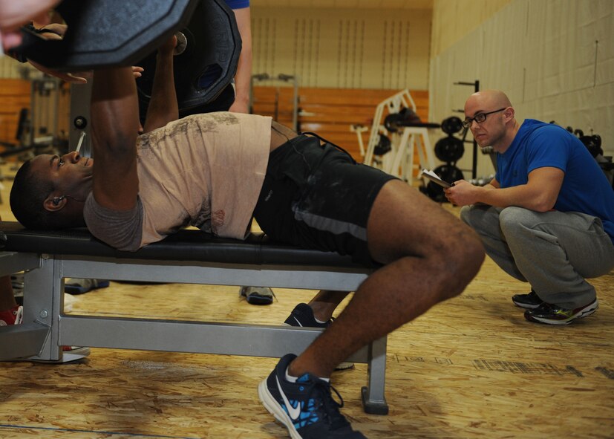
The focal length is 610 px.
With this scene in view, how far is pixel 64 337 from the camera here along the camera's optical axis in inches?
60.7

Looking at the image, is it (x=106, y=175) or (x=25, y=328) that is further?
(x=25, y=328)

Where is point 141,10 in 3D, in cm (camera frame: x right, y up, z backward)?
(-24, 31, -90)

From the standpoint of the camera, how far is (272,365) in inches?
69.7

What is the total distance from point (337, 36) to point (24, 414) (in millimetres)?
12066

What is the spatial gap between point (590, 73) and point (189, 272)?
372 cm

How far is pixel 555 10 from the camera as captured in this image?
502 cm

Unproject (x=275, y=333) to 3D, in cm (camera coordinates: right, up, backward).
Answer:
(-8, -27, -148)

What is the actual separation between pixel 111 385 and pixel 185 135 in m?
0.67

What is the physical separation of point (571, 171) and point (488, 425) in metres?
1.28

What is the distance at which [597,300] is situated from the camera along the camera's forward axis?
8.09ft

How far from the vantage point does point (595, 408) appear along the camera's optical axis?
149 centimetres

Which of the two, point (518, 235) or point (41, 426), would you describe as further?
point (518, 235)

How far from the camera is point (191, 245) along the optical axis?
1402 mm

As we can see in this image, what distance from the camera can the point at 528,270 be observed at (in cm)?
230

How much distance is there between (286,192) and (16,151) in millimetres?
6643

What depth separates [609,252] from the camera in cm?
231

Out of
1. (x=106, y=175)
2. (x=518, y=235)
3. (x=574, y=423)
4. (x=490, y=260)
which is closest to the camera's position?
(x=106, y=175)

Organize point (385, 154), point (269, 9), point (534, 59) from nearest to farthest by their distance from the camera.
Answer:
point (534, 59)
point (385, 154)
point (269, 9)

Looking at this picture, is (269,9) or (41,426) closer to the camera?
(41,426)

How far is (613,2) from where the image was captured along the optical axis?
3.80 meters

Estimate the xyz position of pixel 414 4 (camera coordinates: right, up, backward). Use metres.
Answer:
(2.16, 4.31, -12.28)

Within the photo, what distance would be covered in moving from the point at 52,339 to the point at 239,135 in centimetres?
71
